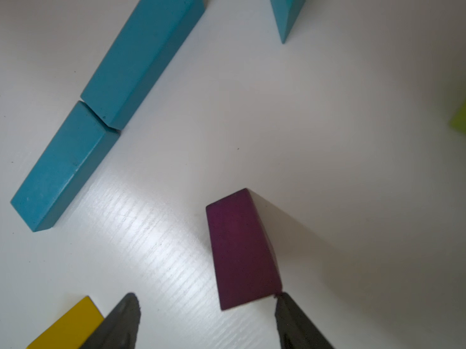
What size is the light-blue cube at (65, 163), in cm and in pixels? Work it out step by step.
True size ≈ 8.8 cm
Edges: (25, 221), (98, 118)
Size in pixels = √((98 - 25)² + (221 - 118)²) = 126 px
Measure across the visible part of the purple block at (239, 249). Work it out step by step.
True size ≈ 5.4 cm
Edges: (227, 196), (252, 300)
Size in pixels = √((252 - 227)² + (300 - 196)²) = 107 px
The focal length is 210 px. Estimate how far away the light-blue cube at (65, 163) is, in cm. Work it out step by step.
Depth = focal length × true size / size in pixels = 210 × 8.8 / 126 = 14.7 cm
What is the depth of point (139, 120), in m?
0.143
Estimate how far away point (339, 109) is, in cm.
11.7
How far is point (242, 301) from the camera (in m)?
0.089
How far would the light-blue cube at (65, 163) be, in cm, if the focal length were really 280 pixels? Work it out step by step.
Depth = focal length × true size / size in pixels = 280 × 8.8 / 126 = 19.6 cm
